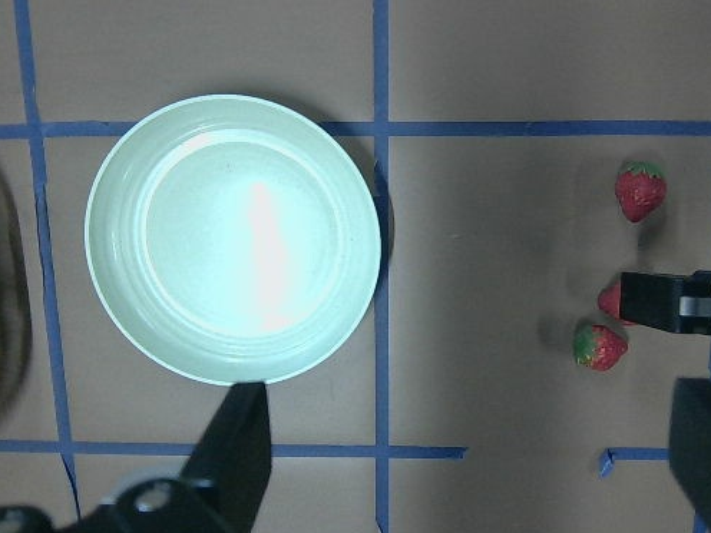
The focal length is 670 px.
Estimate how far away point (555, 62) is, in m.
0.44
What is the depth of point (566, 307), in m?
0.47
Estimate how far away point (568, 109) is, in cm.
44.8
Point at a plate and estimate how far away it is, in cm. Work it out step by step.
Pixel: (231, 227)
Edges: (85, 239), (379, 239)
Span in the image = 379 - 85 = 294 px
Physical span ≈ 19.7 cm
Depth = focal length × physical span / span in the image = 670 × 19.7 / 294 = 44.9 cm
